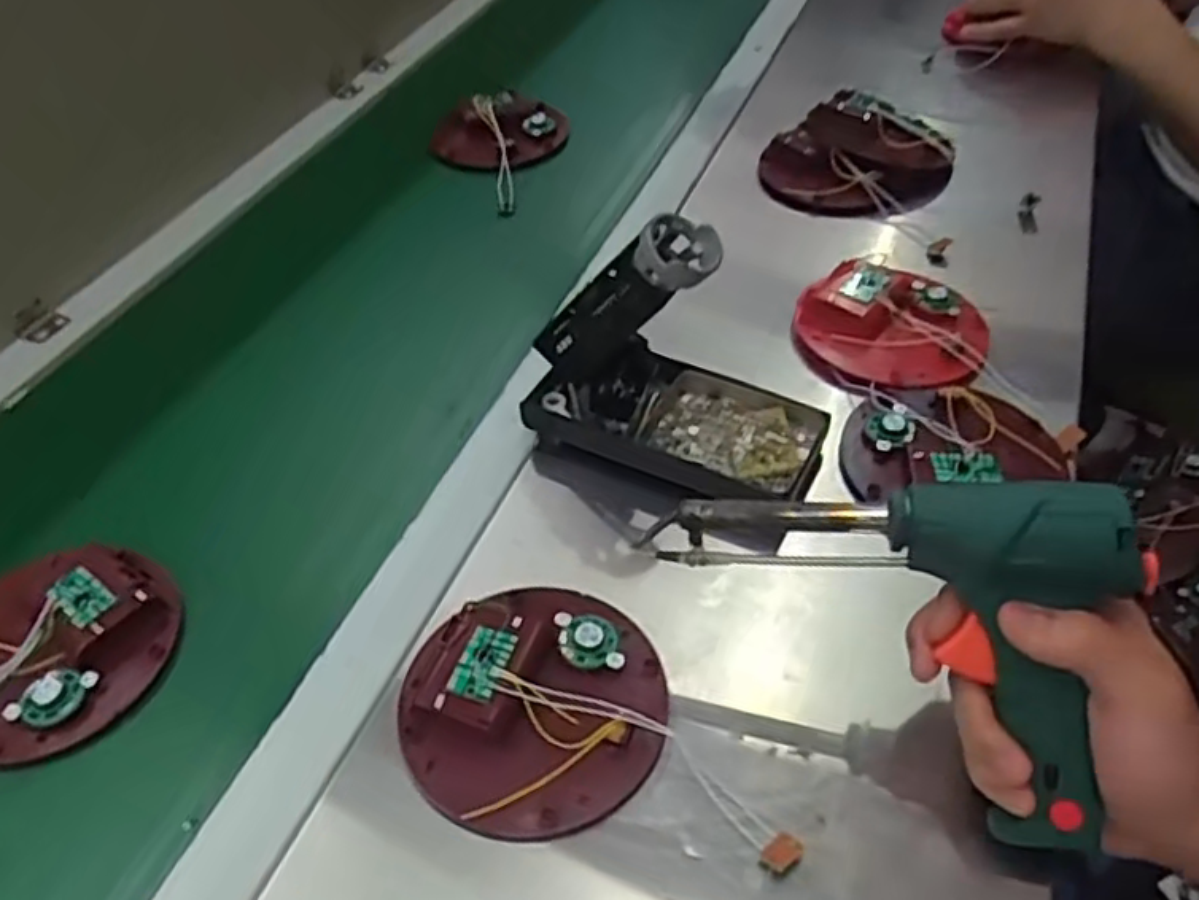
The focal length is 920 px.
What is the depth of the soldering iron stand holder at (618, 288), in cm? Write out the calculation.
Opposite edges: (551, 366), (712, 226)
Real size ≈ 11.5 cm
Size in the image = sqrt((712 - 551)^2 + (366 - 226)^2) = 213 px
Distance from the camera = focal length * real size / size in the image = 920 * 11.5 / 213 = 49.7 cm
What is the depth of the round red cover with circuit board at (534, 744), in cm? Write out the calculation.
Opposite edges: (397, 714), (669, 714)
Real size ≈ 12.4 cm
Size in the image = 669 - 397 = 272 px
Distance from the camera = focal length * real size / size in the image = 920 * 12.4 / 272 = 41.9 cm
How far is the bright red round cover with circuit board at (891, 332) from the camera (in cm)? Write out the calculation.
Opposite edges: (796, 303), (988, 355)
Real size ≈ 12.8 cm
Size in the image = sqrt((988 - 796)^2 + (355 - 303)^2) = 199 px
Distance from the camera = focal length * real size / size in the image = 920 * 12.8 / 199 = 59.2 cm
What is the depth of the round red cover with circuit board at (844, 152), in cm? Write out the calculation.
Opposite edges: (759, 155), (955, 155)
Real size ≈ 15.6 cm
Size in the image = 955 - 759 = 196 px
Distance from the camera = focal length * real size / size in the image = 920 * 15.6 / 196 = 73.2 cm
